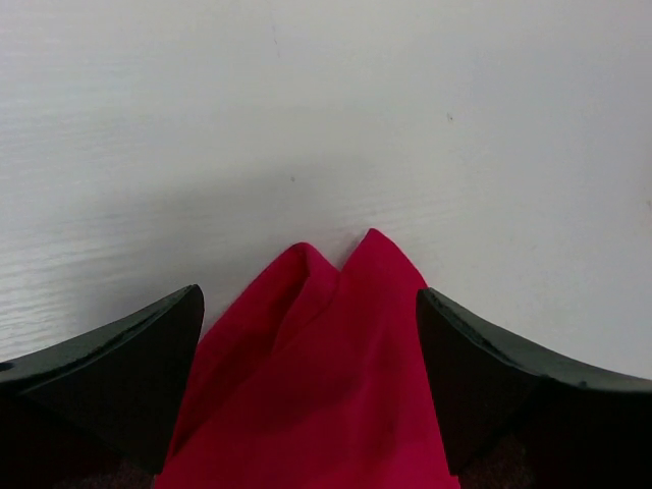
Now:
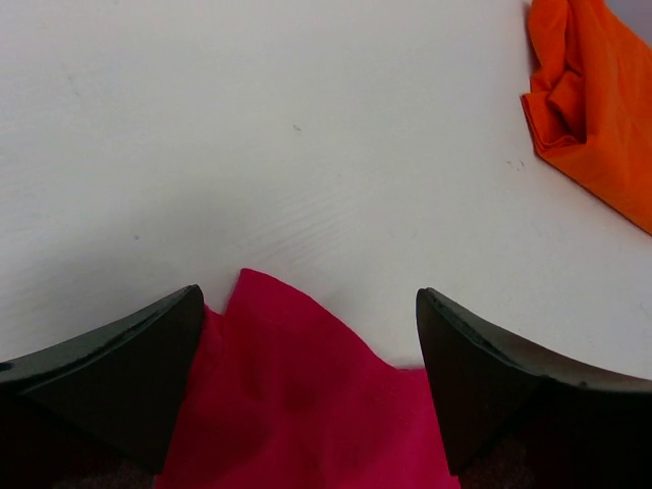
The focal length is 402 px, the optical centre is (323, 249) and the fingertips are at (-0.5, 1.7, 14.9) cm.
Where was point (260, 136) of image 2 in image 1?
[413, 117]
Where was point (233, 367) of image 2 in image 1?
[341, 317]
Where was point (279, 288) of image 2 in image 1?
[396, 258]
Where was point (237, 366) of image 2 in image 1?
[344, 317]
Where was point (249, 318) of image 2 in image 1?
[363, 277]
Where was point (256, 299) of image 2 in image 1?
[373, 261]
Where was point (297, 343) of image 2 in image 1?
[400, 313]
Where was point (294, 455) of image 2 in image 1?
[374, 415]
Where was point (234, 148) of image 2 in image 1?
[387, 123]
